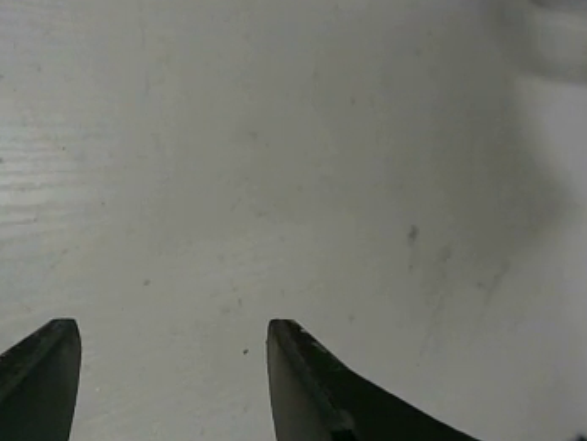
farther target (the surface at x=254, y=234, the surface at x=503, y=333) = surface at x=503, y=333
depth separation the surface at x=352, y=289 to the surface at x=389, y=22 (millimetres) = 64
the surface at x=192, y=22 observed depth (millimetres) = 262
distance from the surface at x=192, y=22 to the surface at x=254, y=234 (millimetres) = 87
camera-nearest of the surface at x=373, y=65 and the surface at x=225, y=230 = surface at x=225, y=230
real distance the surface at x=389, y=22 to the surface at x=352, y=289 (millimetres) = 154
